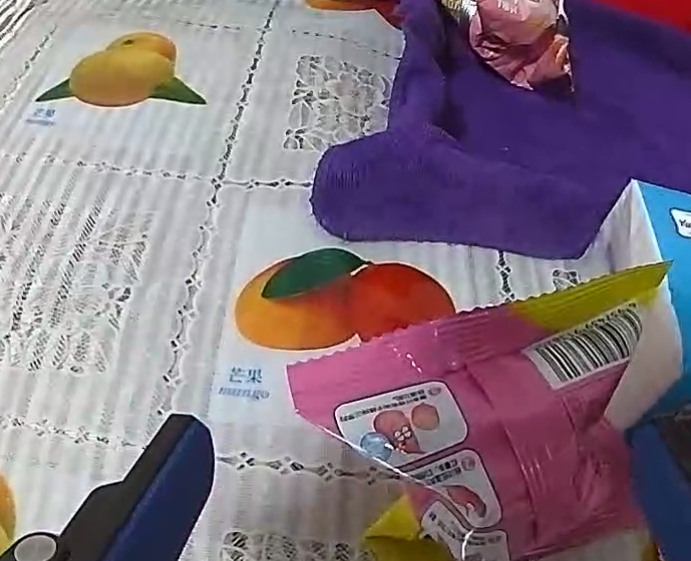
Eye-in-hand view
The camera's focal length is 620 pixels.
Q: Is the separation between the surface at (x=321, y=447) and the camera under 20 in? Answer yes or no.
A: Yes.
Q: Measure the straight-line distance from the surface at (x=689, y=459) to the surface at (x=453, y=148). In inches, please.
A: Roughly 6.7 in.
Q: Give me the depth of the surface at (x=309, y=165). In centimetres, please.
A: Roughly 26.8 cm.
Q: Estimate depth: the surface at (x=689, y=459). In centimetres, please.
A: Roughly 8.6 cm.
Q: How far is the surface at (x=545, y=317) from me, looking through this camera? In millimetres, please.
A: Roughly 151 mm.
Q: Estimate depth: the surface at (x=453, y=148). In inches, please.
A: Roughly 9.2 in.
